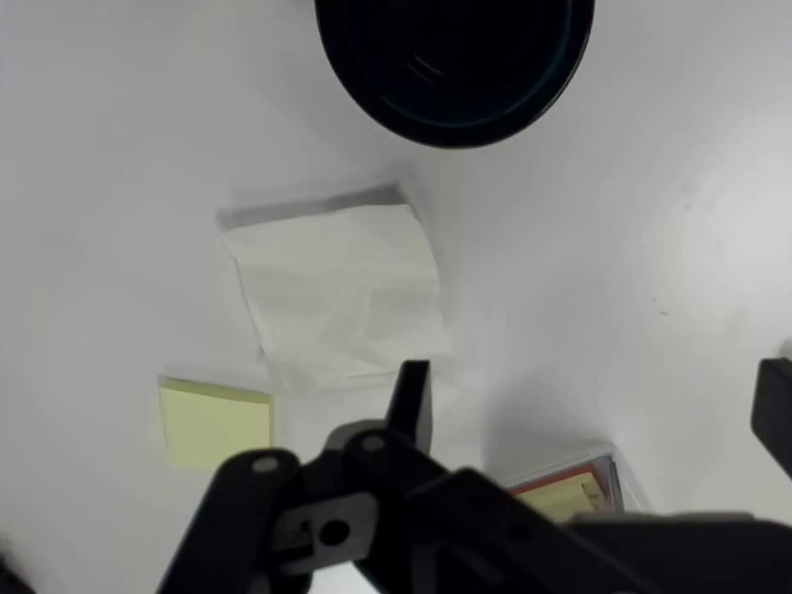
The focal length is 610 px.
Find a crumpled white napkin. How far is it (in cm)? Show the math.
Position in the image: (340, 285)
Edges: (251, 316), (438, 284)
Size in the image = sqrt((438 - 251)**2 + (316 - 284)**2) = 190 px
True size ~ 13.1 cm
Distance from the camera = focal length * true size / size in the image = 610 * 13.1 / 190 = 42.1 cm
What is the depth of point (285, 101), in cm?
33.3
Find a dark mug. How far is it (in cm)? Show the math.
Position in the image: (455, 136)
Edges: (336, 74), (573, 74)
Size in the image = 573 - 336 = 237 px
True size ~ 9.3 cm
Distance from the camera = focal length * true size / size in the image = 610 * 9.3 / 237 = 23.9 cm
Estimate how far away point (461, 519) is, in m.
0.087
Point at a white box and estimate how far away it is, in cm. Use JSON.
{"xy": [613, 486], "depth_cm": 43.0}
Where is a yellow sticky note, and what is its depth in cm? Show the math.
Position in the image: (216, 426)
Edges: (162, 420), (272, 437)
Size in the image = sqrt((272 - 162)**2 + (437 - 420)**2) = 111 px
True size ~ 8.2 cm
Distance from the camera = focal length * true size / size in the image = 610 * 8.2 / 111 = 45.1 cm
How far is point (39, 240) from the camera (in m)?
0.384
